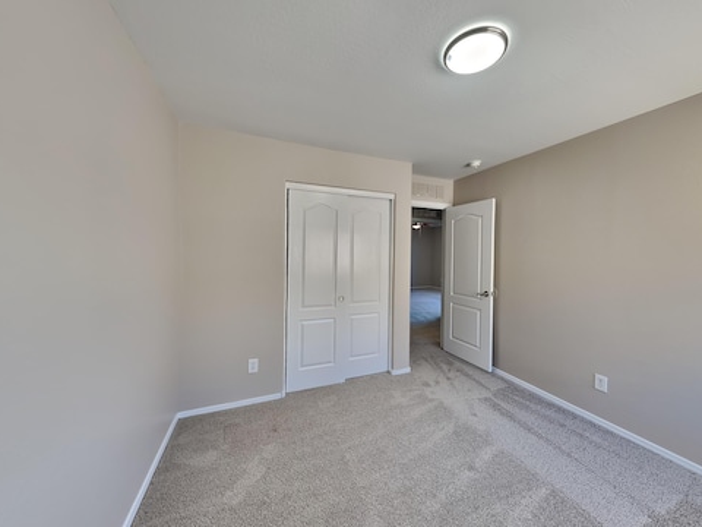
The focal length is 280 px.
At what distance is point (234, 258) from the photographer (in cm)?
251

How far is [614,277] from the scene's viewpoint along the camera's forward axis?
2091 mm

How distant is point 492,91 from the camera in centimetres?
173

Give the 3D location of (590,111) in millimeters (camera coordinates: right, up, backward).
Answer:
(1723, 1082, -1932)

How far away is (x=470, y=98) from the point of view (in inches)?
71.7

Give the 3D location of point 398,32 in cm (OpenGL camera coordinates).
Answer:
(23, 109, -133)

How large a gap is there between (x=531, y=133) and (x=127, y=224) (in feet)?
9.49

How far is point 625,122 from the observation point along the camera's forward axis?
2013 mm

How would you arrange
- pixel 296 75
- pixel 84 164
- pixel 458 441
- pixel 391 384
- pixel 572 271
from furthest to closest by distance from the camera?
pixel 391 384
pixel 572 271
pixel 458 441
pixel 296 75
pixel 84 164

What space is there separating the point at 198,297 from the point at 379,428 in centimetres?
179

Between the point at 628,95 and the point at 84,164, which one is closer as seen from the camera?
the point at 84,164

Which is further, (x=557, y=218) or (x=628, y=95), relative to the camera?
(x=557, y=218)

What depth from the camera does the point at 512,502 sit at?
59.1 inches

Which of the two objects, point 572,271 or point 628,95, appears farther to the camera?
point 572,271

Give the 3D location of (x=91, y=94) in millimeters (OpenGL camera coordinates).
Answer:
(-987, 648, -1149)

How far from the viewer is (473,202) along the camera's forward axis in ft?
10.8

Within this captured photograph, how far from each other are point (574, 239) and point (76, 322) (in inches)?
127

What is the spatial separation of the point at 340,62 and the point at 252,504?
2438 millimetres

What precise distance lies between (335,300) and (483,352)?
177cm

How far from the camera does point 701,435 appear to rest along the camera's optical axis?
165 centimetres

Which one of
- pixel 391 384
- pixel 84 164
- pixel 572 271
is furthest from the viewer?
pixel 391 384

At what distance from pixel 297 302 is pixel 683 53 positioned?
2.99 m

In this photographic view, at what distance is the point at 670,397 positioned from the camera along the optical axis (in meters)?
1.78
